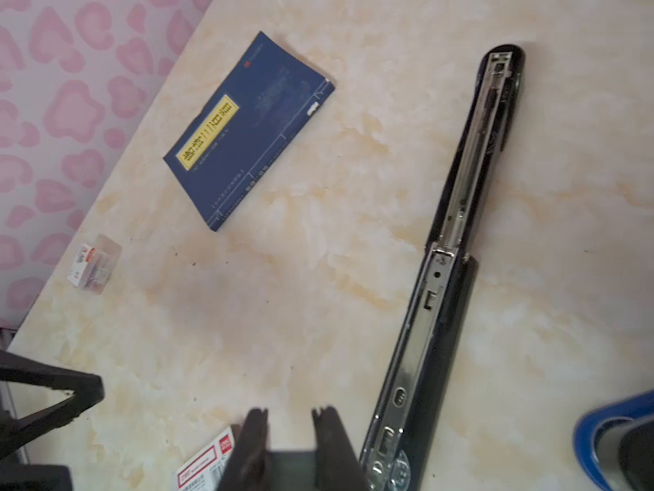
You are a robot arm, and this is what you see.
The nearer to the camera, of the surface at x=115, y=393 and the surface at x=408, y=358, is the surface at x=408, y=358.
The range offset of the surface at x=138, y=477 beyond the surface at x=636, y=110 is 0.09 meters.
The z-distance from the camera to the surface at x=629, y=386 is 0.20 meters.
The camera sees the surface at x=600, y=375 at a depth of 0.21 meters.
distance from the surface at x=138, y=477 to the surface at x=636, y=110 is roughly 0.46 meters
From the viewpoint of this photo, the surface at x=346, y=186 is 0.32 meters away.
